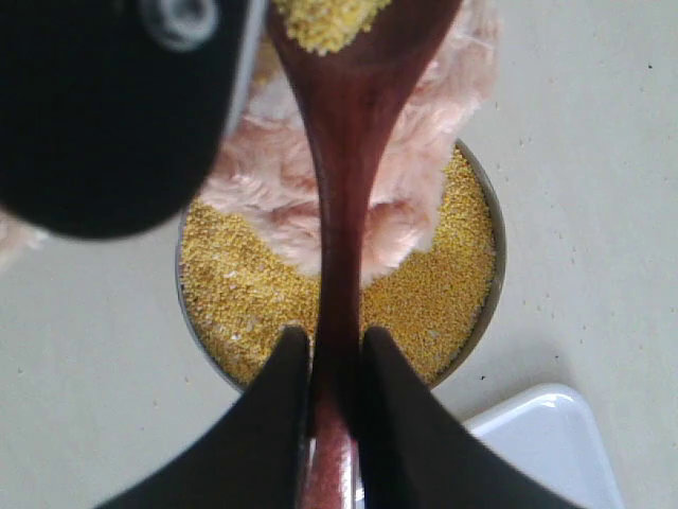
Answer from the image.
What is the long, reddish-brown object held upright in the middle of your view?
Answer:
A spoon
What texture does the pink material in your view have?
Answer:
Soft and fluffy
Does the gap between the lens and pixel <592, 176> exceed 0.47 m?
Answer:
No
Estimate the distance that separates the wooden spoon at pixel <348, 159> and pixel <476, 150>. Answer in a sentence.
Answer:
The wooden spoon at pixel <348, 159> and pixel <476, 150> are 0.227 m apart.
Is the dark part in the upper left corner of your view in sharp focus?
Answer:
No, it looks blurry.
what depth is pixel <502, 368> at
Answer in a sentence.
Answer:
Pixel <502, 368> has a depth from the camera of 0.333 m.
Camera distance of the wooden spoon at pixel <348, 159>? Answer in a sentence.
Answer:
From the lens, the wooden spoon at pixel <348, 159> is about 0.102 m away.
